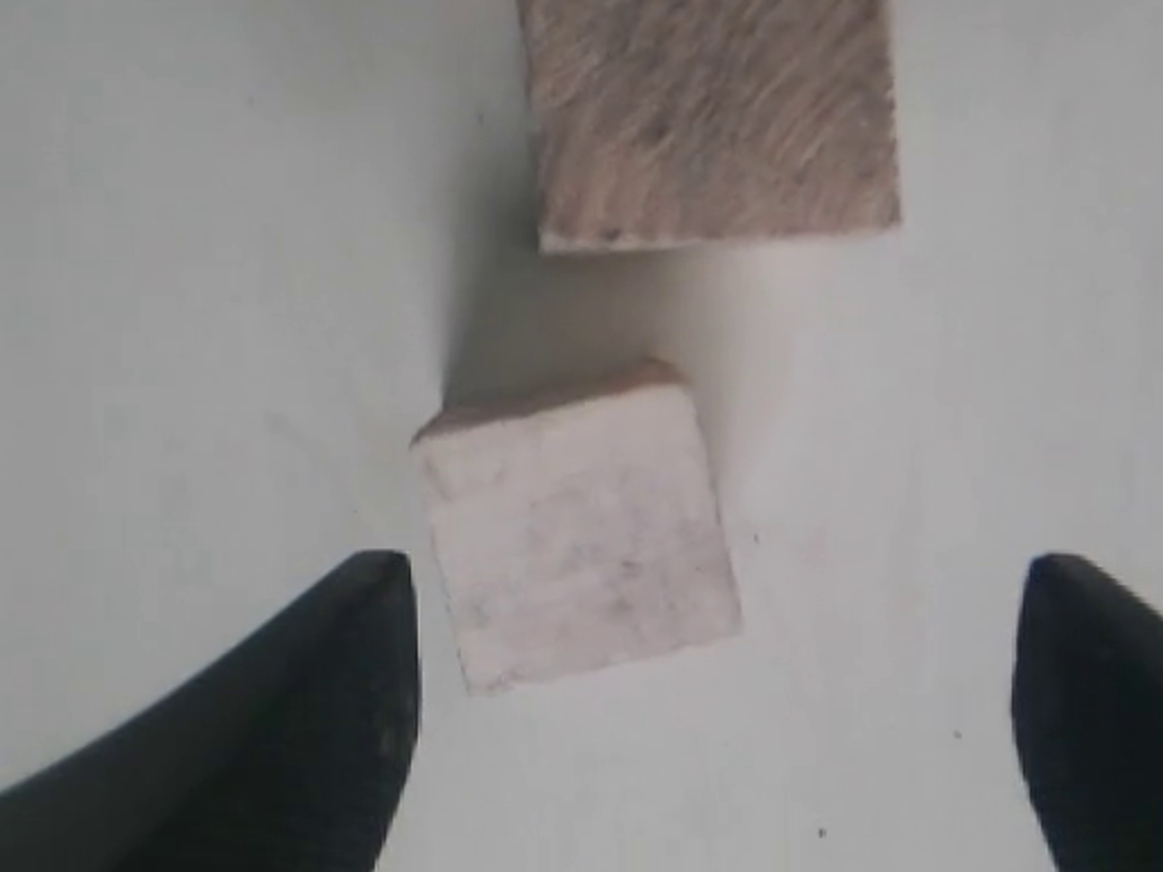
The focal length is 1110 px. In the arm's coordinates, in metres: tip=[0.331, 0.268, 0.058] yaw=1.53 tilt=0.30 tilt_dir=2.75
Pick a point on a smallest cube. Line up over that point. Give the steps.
Smallest cube: at (581, 527)
Going straight down, the gripper lands at: (687, 560)
Gap right in the picture ≈ -0.014 m
Gap up in the picture ≈ 0.005 m
Picture right, in the arm's axes = (cos(yaw), sin(yaw)) = (cos(1.53), sin(1.53)) = (0.041, 0.999)
Picture up, in the arm's axes = (-sin(yaw), cos(yaw)) = (-0.999, 0.041)
Move = gap right * picture right + gap up * picture up = -0.014 * (0.041, 0.999) + 0.005 * (-0.999, 0.041) = (-0.006, -0.014) m
Target = tip + move = (0.331, 0.268) + (-0.006, -0.014) = (0.325, 0.254) m
Length of the move = sqrt((-0.006)^2 + (-0.014)^2) = 0.015 m
Lined up already (within 0.02 m)? 0.015 < 0.02, so yes
